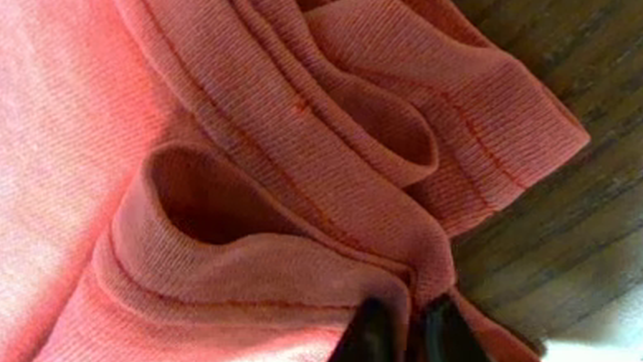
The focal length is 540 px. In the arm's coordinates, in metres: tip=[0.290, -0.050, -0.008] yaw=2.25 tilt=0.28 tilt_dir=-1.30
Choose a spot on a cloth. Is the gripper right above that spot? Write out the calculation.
Cloth: pixel (210, 123)
Where the gripper would land: (400, 339)
Offset right in the picture ≈ -0.026 m
Offset up in the picture ≈ 0.041 m
Picture right, in the arm's axes = (cos(yaw), sin(yaw)) = (cos(2.25), sin(2.25)) = (-0.628, 0.778)
Picture up, in the arm's axes = (-sin(yaw), cos(yaw)) = (-0.778, -0.628)
Move = offset right × picture right + offset up × picture up = -0.026 × (-0.628, 0.778) + 0.041 × (-0.778, -0.628) = (-0.016, -0.046) m
Goal = tip + move = (0.290, -0.050) + (-0.016, -0.046) = (0.274, -0.096) m
Distance to move = √((-0.016)² + (-0.046)²) = 0.049 m
Lined up (within 0.02 m)? 0.049 ≥ 0.02, so no
